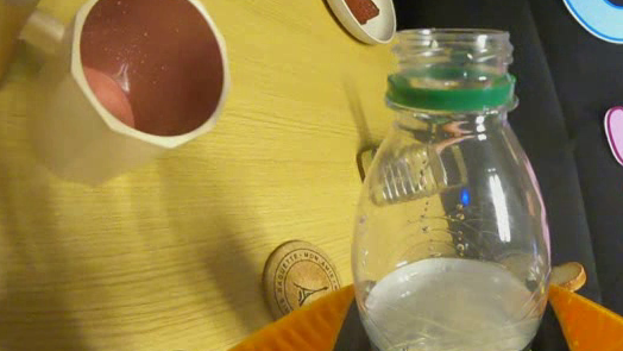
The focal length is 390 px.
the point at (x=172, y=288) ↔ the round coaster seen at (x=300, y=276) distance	4.8 in
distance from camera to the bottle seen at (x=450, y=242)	3.6 in
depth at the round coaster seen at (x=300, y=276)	13.1 in
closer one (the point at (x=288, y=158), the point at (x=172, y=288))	the point at (x=172, y=288)
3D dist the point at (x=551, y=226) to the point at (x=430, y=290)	23.4 in
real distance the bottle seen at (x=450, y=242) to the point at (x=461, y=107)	1.5 in
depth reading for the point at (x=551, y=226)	22.2 in
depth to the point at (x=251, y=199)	13.5 in
